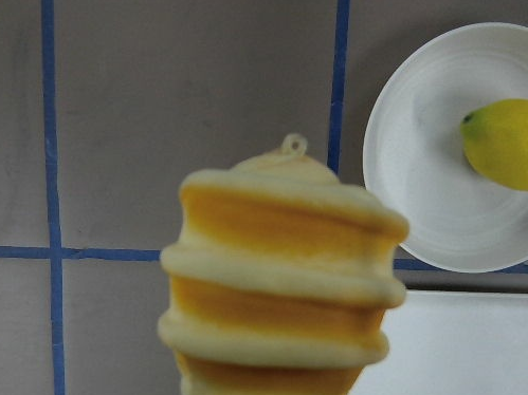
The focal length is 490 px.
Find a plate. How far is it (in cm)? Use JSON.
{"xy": [473, 225], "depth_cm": 43.3}
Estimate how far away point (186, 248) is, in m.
0.130
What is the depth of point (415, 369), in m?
0.458
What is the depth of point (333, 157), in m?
0.422
